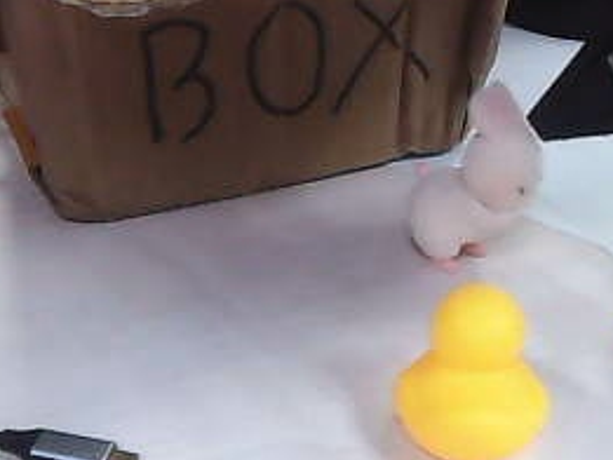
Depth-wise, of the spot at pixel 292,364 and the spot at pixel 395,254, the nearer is the spot at pixel 292,364.
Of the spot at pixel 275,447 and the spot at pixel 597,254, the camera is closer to the spot at pixel 275,447.
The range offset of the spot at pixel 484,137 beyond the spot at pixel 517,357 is 57 millimetres.
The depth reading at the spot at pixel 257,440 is 311 millimetres.
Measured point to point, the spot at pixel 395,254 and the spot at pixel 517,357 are 112 millimetres apart.
